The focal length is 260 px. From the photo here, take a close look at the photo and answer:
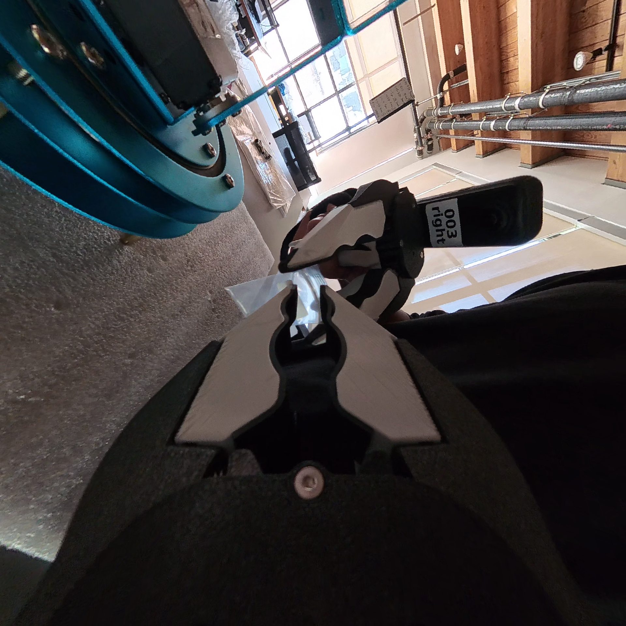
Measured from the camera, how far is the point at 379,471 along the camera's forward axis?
0.06 metres

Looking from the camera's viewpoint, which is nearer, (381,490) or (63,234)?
(381,490)

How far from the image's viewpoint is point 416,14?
3988 millimetres

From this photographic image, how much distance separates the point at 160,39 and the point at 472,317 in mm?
323

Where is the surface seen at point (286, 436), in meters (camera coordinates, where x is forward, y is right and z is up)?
(0.229, -0.023, -0.108)

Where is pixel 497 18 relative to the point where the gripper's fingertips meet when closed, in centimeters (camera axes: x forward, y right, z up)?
(302.7, 222.8, 355.6)

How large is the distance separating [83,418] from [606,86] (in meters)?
3.00

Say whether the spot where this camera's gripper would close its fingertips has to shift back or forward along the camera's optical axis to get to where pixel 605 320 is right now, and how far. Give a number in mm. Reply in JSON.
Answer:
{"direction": "forward", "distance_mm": 76}

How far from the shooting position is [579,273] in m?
0.31

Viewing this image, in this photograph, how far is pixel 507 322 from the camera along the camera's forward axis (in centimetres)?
27.2

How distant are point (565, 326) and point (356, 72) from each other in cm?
660.1

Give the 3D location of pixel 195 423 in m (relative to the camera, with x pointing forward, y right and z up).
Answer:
(0.066, -0.030, -0.028)

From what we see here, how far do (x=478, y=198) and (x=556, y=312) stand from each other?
0.15m

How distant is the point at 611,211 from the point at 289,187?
106.45 inches

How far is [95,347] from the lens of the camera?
11.8 cm

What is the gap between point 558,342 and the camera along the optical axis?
0.773 feet

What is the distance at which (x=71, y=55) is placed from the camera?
0.07 metres

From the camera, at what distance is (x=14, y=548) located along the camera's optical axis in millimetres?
81

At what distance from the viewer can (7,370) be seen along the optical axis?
0.298ft

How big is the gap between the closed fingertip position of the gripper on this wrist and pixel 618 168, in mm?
3271

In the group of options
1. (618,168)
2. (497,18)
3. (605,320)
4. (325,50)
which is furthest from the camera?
(497,18)

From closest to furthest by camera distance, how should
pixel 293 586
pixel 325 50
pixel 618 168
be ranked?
pixel 293 586 → pixel 325 50 → pixel 618 168

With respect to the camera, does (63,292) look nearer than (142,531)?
No

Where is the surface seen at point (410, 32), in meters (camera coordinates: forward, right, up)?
(4.484, 1.667, 4.796)

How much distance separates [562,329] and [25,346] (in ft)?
1.20

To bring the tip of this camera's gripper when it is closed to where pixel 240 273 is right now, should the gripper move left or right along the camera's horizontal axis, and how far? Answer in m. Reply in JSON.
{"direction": "left", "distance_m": 0.071}
